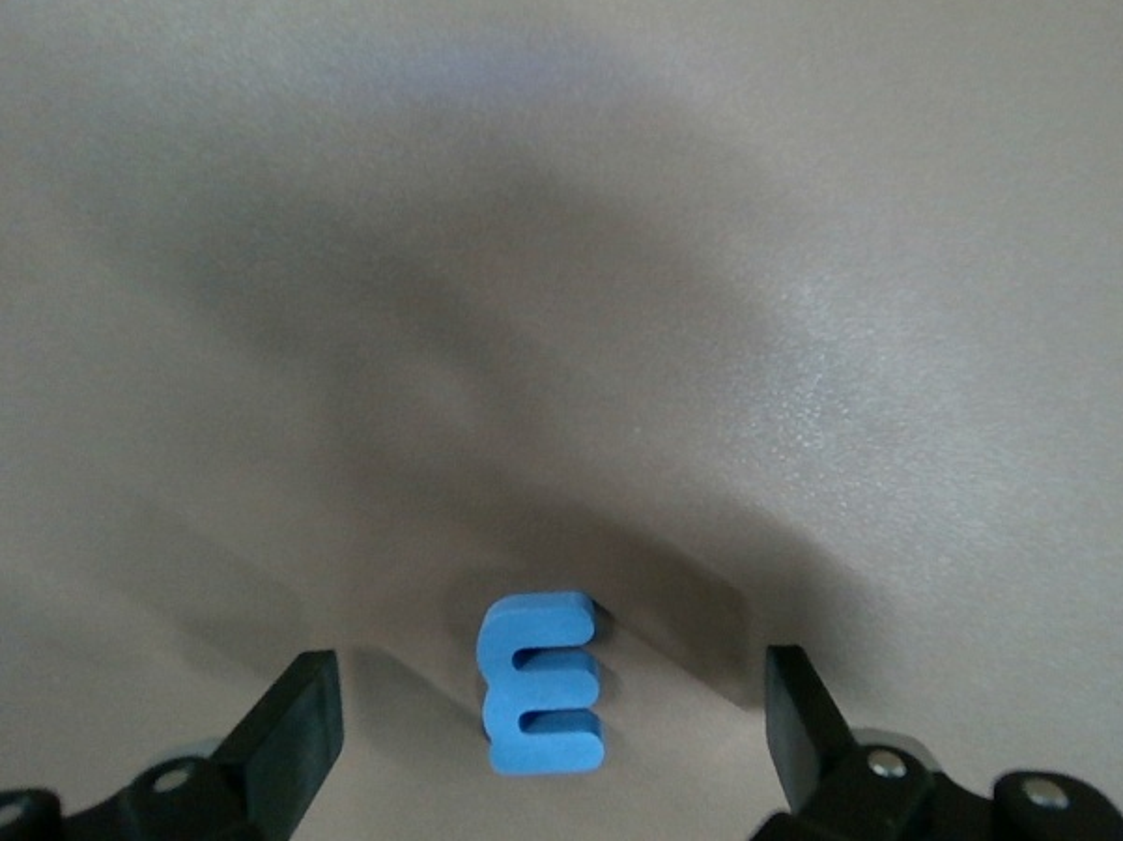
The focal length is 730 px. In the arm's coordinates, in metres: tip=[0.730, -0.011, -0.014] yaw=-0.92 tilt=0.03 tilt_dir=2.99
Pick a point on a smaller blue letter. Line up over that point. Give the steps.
Smaller blue letter: at (542, 677)
Going straight down, the gripper lands at: (554, 658)
Offset right in the image: about -0.001 m
Offset up in the image: about 0.005 m, after correcting for the viewing angle (in raw pixels, the point is below the landing spot)
Image right, in the arm's axes = (cos(yaw), sin(yaw)) = (cos(-0.92), sin(-0.92)) = (0.606, -0.796)
Image up, in the arm's axes = (-sin(yaw), cos(yaw)) = (0.796, 0.606)
Move = offset right * image right + offset up * image up = -0.001 * (0.606, -0.796) + 0.005 * (0.796, 0.606) = (0.003, 0.004) m
New position = tip + move = (0.730, -0.011) + (0.003, 0.004) = (0.733, -0.007) m
Distance to move = sqrt(0.003^2 + 0.004^2) = 0.005 m
Lined up before moving (within 0.02 m)? 0.005 < 0.02, so yes
